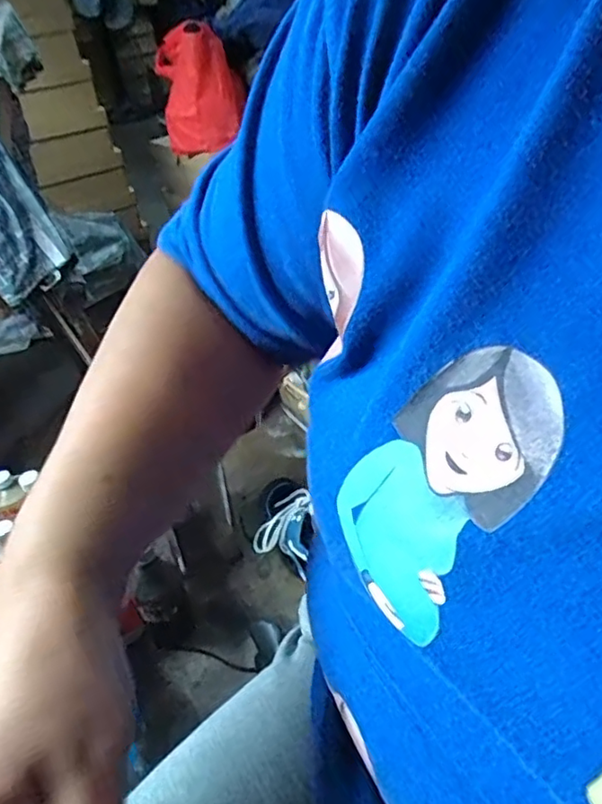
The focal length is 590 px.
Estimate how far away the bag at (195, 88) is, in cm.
103.5
